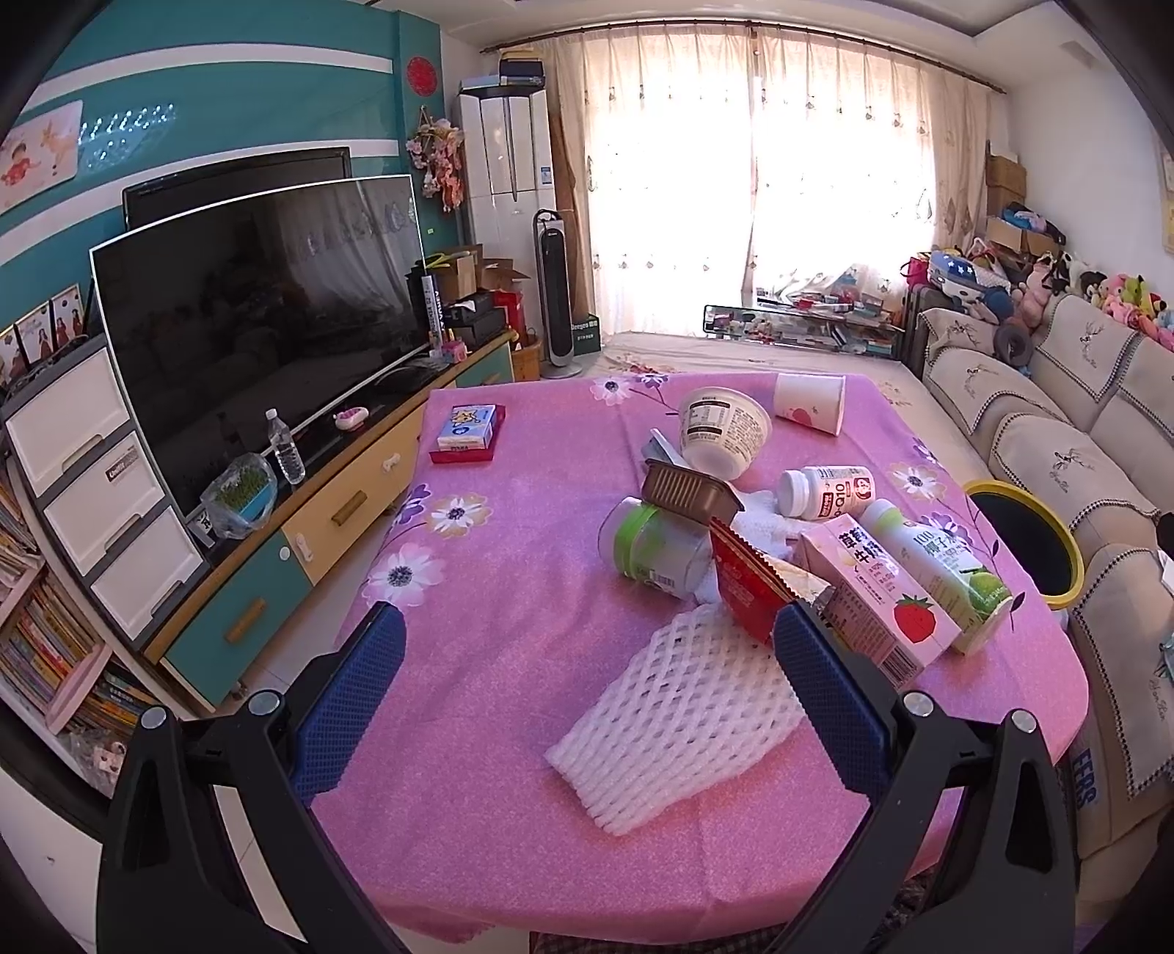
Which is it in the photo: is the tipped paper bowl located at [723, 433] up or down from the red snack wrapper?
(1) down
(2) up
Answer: (2)
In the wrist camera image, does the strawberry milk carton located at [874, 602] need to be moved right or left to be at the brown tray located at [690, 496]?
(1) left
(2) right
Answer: (1)
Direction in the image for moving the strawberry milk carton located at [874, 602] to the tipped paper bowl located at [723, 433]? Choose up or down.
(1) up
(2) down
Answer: (1)
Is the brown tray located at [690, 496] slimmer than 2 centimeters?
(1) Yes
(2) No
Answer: (2)
